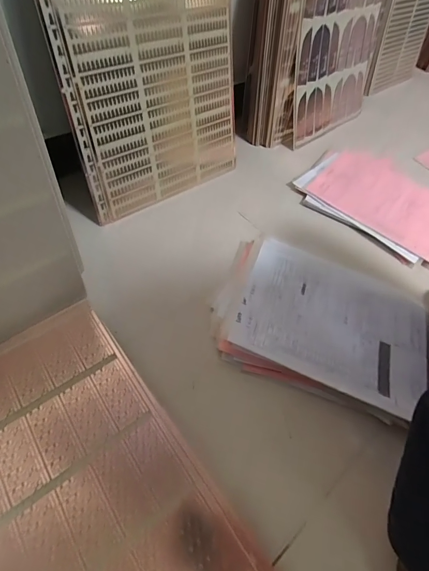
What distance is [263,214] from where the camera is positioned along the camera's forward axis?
2.434 feet

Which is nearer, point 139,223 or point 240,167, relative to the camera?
point 139,223

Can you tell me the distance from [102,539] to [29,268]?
32.4 cm

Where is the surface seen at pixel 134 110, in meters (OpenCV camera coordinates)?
(-0.139, -0.307, 0.569)

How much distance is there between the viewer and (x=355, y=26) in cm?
86.6

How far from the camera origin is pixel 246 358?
0.54 m

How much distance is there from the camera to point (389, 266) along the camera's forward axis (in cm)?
72.6

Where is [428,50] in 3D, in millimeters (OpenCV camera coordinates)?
(1018, -1127, 1619)

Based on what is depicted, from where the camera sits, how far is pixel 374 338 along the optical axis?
59.3cm

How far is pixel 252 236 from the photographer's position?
71.1 cm

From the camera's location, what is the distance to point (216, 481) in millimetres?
445

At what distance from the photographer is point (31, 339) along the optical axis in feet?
1.63

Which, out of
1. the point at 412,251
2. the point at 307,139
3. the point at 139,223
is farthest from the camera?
the point at 307,139

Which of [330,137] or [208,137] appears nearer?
[208,137]

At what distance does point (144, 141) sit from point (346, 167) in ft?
1.77

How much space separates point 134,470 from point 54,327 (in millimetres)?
227

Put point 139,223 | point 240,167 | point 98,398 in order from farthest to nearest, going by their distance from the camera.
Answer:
point 240,167
point 139,223
point 98,398

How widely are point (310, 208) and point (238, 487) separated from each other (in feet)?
1.84

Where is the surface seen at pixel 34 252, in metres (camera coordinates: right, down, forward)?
(-0.240, -0.045, 0.446)

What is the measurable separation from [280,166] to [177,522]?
2.486 ft

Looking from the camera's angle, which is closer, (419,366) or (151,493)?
(151,493)

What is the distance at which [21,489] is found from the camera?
404 millimetres

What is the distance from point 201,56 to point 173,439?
2.076 ft
